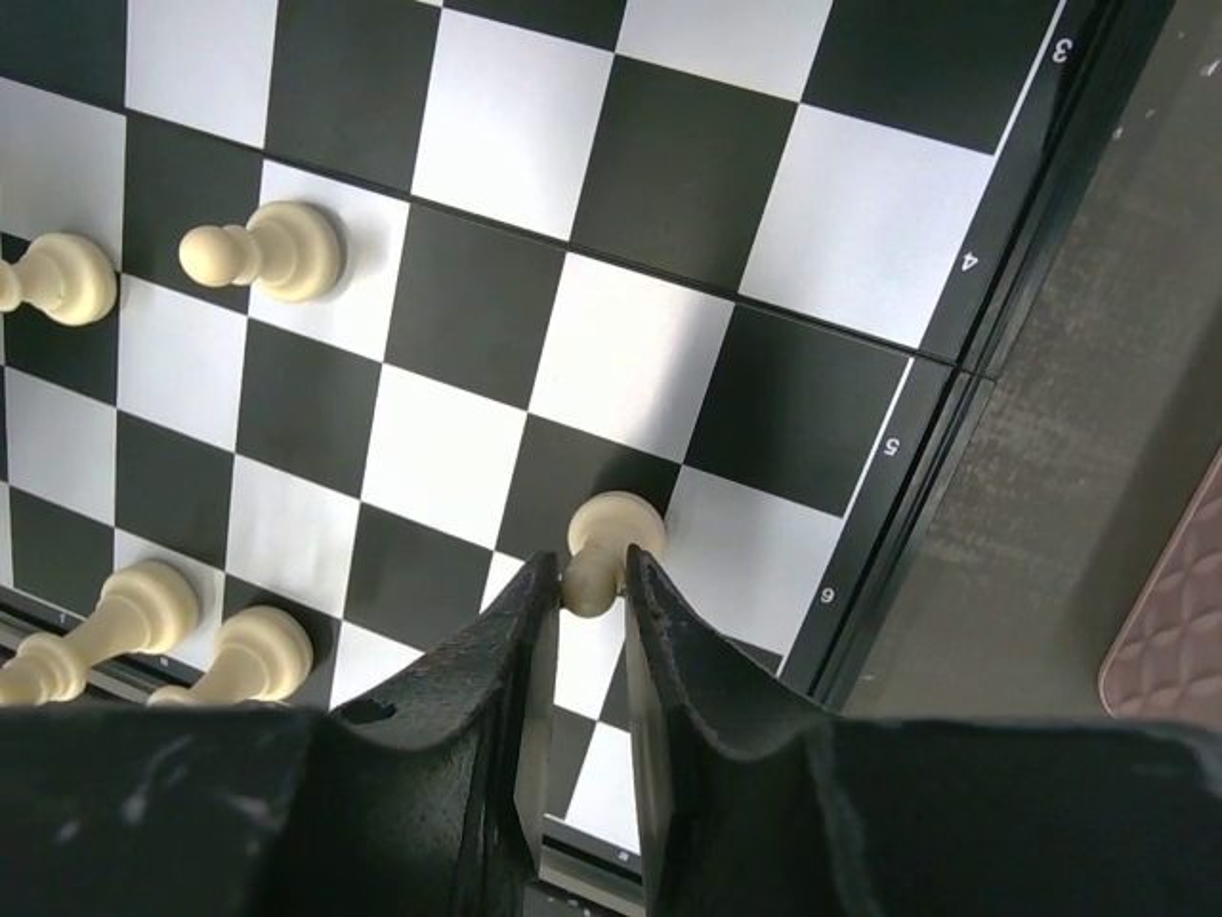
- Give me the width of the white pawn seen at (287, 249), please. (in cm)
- 1.8 cm
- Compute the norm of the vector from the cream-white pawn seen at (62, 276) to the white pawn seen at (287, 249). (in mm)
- 62 mm
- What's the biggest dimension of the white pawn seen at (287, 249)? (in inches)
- 1.2 in
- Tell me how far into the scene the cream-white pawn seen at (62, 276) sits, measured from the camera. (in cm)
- 16.9 cm
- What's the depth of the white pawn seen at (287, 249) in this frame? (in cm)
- 15.2 cm
